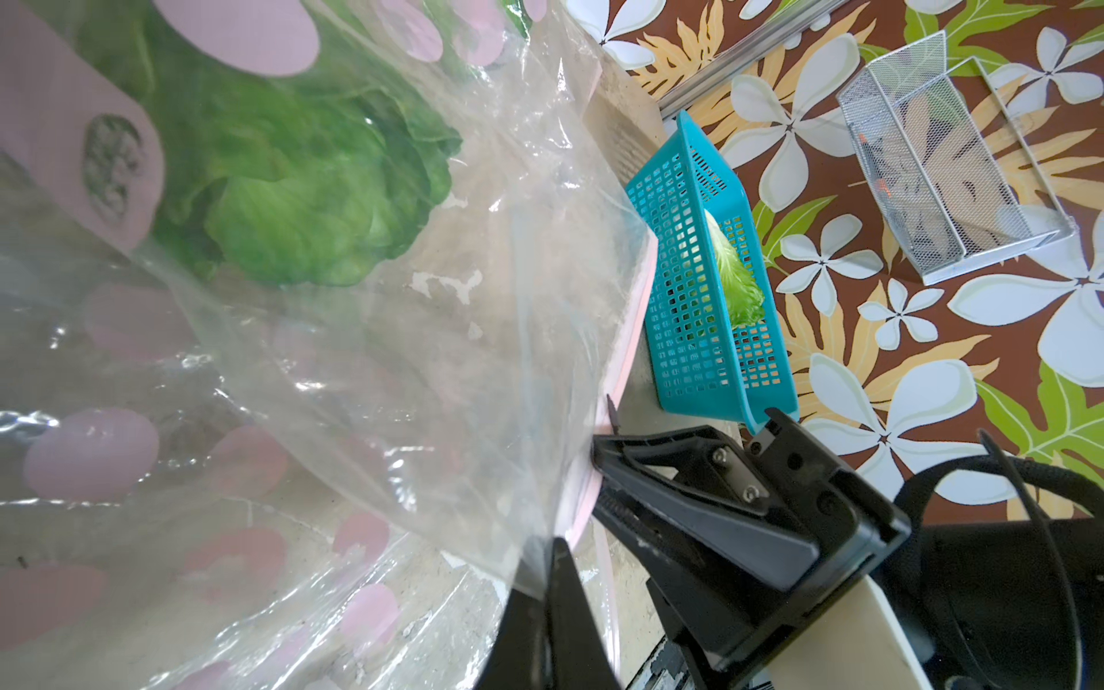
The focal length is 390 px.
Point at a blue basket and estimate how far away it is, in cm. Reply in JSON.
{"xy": [722, 377], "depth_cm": 39.1}
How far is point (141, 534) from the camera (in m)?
0.140
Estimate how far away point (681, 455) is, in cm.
16.9
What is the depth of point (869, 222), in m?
0.606
